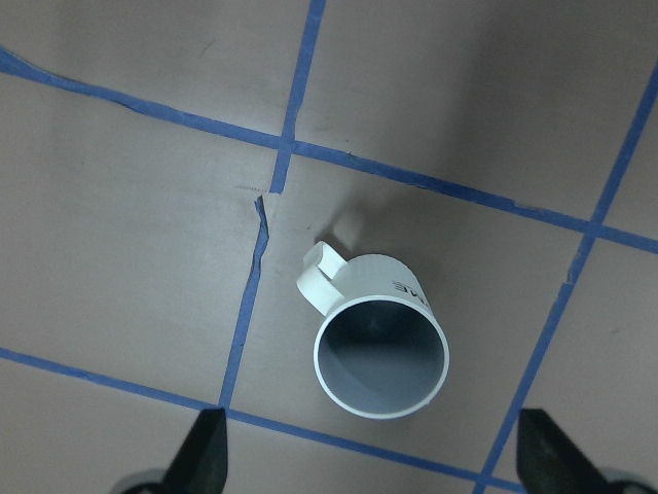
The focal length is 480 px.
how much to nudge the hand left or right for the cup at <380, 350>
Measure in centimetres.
2.6 centimetres to the right
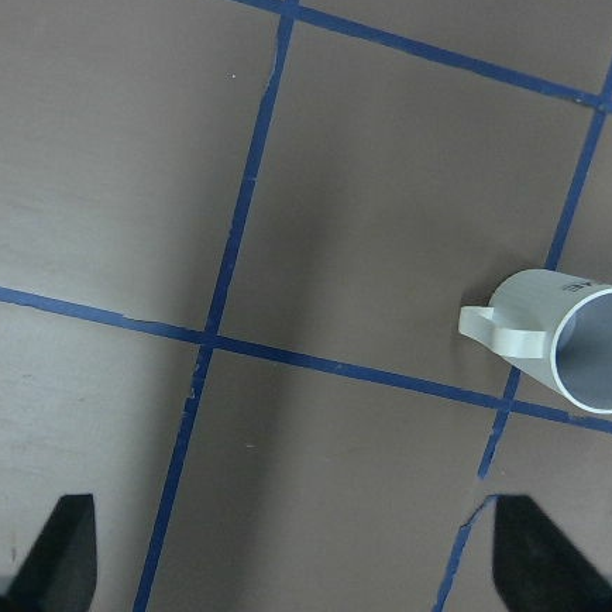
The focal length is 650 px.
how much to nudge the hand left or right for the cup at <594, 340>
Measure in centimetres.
25.1 centimetres to the right
